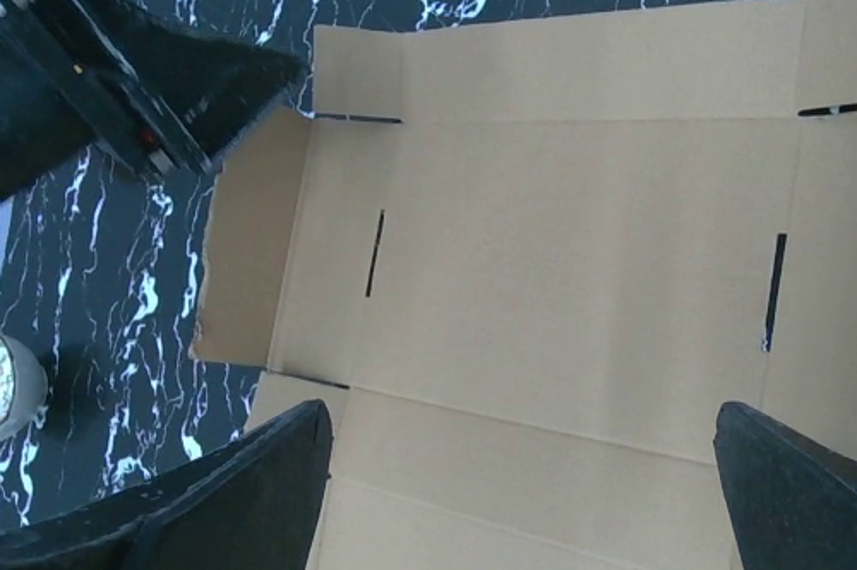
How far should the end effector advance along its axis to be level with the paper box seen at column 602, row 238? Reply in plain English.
7.9 inches in the pointing direction.

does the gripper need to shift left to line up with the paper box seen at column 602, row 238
no

